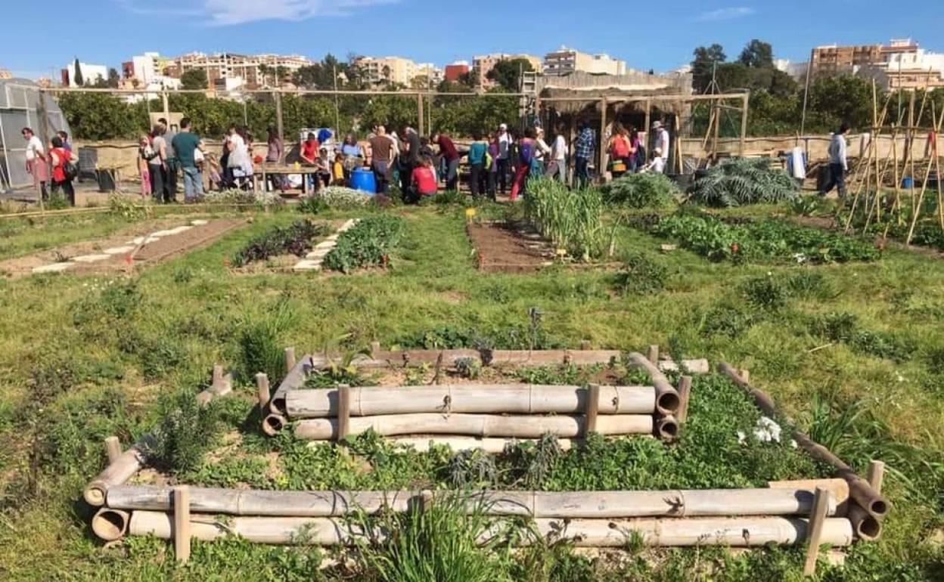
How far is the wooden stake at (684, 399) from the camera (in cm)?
417.6
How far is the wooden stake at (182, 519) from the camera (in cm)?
326.0
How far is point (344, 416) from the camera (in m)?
3.953
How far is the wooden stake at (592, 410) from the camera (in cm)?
395.9
